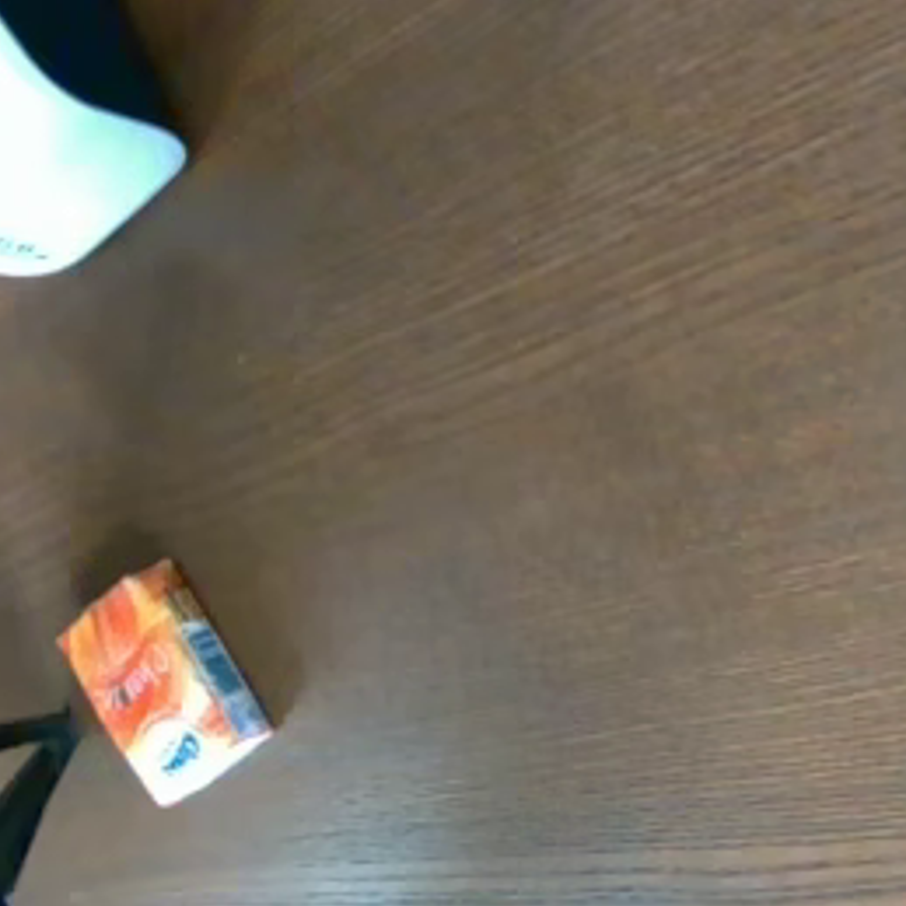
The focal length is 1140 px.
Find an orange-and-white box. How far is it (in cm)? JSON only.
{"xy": [173, 697], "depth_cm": 40.7}
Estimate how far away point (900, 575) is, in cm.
28.4
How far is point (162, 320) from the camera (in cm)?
38.7
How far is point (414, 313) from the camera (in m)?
0.334
